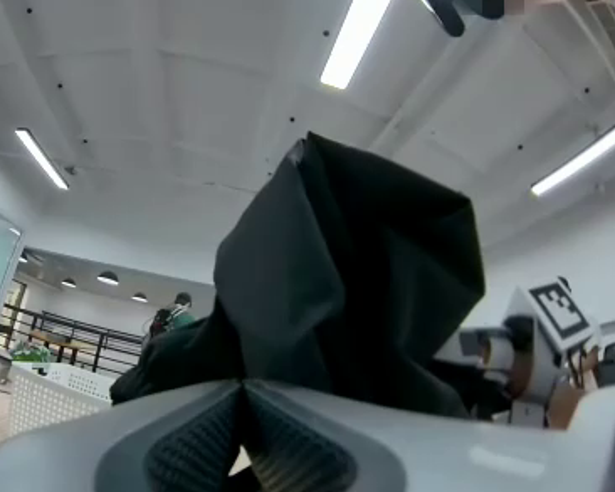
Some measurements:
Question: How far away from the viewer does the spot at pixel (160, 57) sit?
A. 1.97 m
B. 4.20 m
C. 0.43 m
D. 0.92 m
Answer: A

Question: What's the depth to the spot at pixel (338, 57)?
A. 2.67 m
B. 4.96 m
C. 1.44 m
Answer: C

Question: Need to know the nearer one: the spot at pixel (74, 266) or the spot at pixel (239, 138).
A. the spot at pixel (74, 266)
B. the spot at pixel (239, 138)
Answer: B

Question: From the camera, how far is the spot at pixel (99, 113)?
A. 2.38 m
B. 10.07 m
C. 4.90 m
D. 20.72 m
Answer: A

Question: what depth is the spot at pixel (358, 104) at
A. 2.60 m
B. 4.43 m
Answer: A

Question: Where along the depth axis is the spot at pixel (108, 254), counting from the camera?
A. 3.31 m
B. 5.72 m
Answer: A

